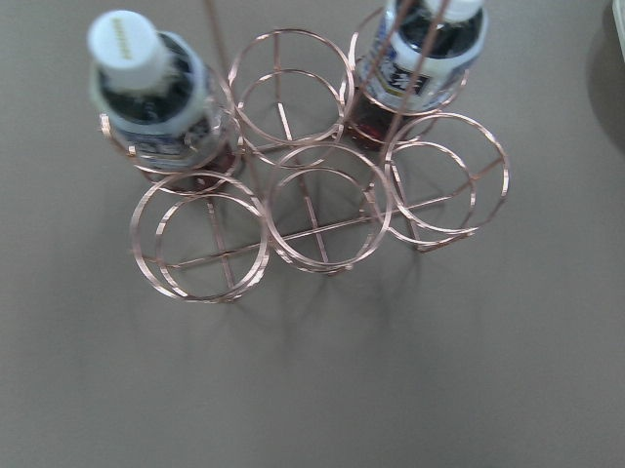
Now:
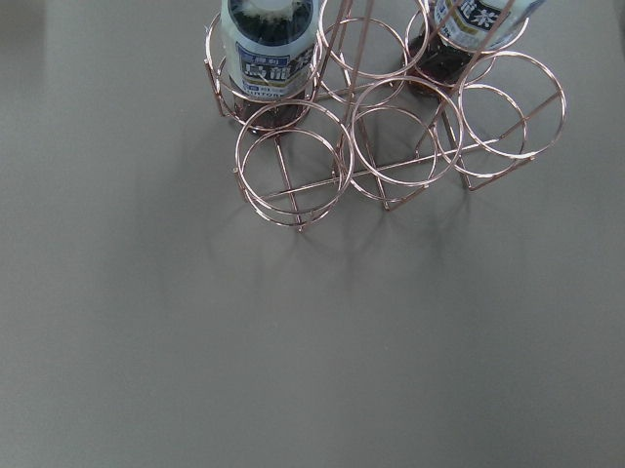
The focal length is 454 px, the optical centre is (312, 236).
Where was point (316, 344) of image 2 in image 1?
[247, 426]
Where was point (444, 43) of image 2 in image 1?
[372, 103]
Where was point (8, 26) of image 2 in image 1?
out of view
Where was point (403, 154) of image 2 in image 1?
[348, 213]
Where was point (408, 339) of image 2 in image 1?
[350, 420]
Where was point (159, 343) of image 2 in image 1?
[74, 426]
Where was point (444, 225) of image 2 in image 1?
[392, 291]
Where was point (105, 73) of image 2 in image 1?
[27, 130]
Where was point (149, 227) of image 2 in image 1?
[67, 296]
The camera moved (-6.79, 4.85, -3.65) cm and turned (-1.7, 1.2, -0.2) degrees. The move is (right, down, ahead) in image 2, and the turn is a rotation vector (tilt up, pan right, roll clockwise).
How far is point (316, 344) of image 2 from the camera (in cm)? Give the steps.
In image 1: (247, 426)
Lens distortion: small
With the camera's turn undone = (247, 426) rotated by (1.7, -1.2, 0.2) degrees = (237, 411)
Disparity in x = 237 - 316 = -79 px
Pixels from centre = 237 - 312 = -75 px
Depth = (focal length · move right - pixels from centre · move ahead) / disparity = (454 · (-6.79) - (-75) · (-3.65)) / (-79) = (-3082.66 - 273.75) / (-79) = -3356.41 / (-79) = 42.5 cm
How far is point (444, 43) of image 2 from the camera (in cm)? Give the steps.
In image 1: (372, 103)
Lens distortion: small
With the camera's turn undone = (372, 103) rotated by (1.7, -1.2, 0.2) degrees = (363, 89)
Disparity in x = 363 - 444 = -81 px
Pixels from centre = 363 - 312 = 51 px
Depth = (focal length · move right - pixels from centre · move ahead) / disparity = (454 · (-6.79) - 51 · (-3.65)) / (-81) = (-3082.66 - (-186.15)) / (-81) = -2896.51 / (-81) = 35.8 cm
